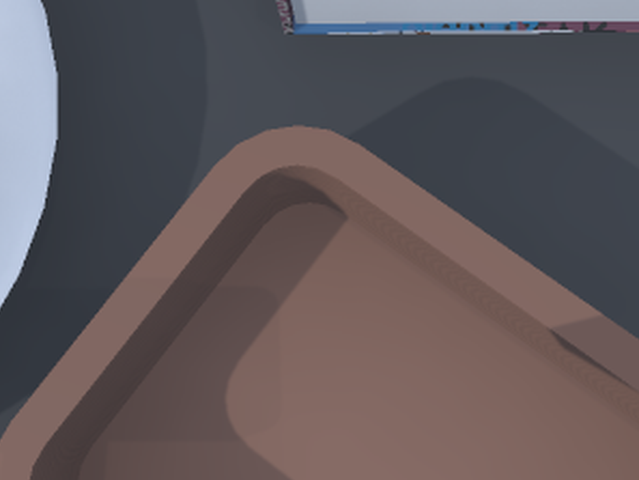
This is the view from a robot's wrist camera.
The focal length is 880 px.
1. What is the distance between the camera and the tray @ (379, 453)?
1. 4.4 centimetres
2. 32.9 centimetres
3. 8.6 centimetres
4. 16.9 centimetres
4
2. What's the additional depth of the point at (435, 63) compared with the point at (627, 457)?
2.6 centimetres
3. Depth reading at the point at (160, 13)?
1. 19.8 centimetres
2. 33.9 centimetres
1
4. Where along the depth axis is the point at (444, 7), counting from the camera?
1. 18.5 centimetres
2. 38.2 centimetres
1
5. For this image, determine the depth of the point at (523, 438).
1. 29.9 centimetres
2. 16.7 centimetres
2
